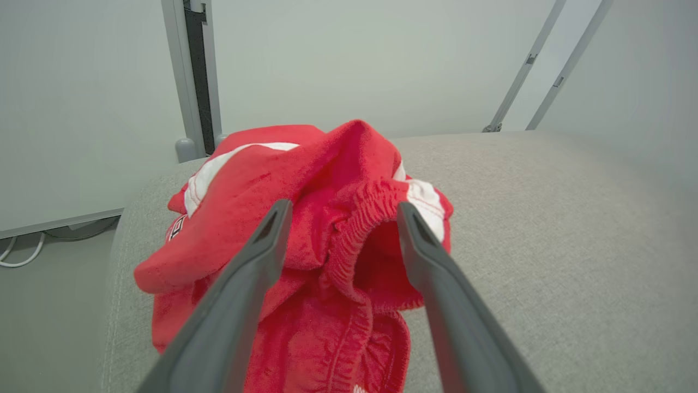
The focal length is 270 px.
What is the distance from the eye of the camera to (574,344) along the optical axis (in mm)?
225

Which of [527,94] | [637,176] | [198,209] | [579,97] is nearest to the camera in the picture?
[198,209]

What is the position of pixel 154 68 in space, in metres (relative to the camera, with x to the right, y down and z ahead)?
(-0.344, -0.225, 0.466)

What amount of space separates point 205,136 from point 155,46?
0.644 ft

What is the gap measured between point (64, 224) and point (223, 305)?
2.506ft

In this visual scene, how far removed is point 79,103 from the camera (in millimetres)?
441

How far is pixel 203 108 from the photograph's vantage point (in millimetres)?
555

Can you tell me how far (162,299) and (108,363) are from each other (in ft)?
0.24

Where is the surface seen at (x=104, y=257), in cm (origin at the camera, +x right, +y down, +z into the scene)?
(-54.4, 14.4, 57.8)

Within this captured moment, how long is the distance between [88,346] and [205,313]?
2.068 ft

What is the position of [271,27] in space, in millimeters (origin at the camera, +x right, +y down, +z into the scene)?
(-146, -326, 513)

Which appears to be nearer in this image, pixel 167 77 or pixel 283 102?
pixel 167 77

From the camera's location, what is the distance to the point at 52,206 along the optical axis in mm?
517

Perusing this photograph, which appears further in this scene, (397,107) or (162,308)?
(397,107)

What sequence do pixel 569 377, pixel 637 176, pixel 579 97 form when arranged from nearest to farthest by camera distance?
pixel 569 377
pixel 637 176
pixel 579 97

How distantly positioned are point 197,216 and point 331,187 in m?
0.08

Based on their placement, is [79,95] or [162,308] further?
[79,95]

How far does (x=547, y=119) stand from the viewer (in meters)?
0.96

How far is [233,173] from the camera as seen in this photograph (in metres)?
0.15

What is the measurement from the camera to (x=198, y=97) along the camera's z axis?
53.9 cm

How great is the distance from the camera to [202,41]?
0.48 meters

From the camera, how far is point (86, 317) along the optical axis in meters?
0.48

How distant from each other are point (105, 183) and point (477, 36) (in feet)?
3.35
